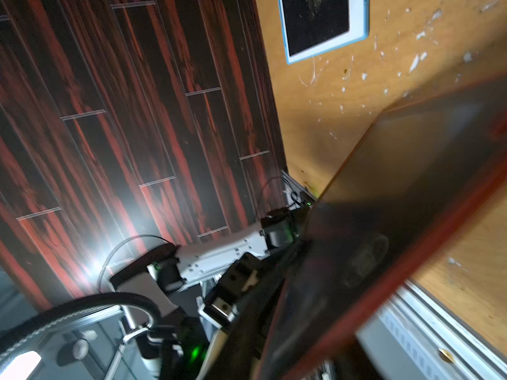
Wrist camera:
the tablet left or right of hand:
right
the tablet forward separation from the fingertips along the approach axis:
0.305 meters
